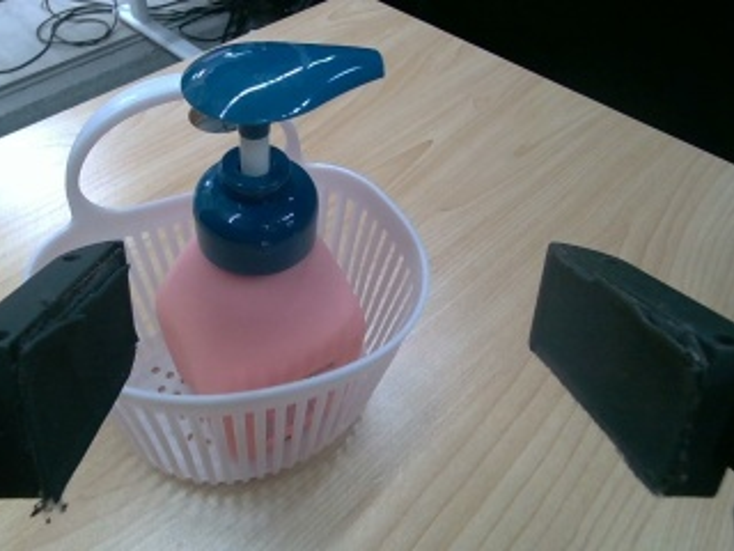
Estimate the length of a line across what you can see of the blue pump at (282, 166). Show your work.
Physical span ≈ 6.1 cm
Edge pixels: (282, 44), (282, 269)
Span in the image = 269 − 44 = 225 px
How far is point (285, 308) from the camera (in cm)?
15.7
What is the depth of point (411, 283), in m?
0.187
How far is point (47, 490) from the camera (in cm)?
7.0
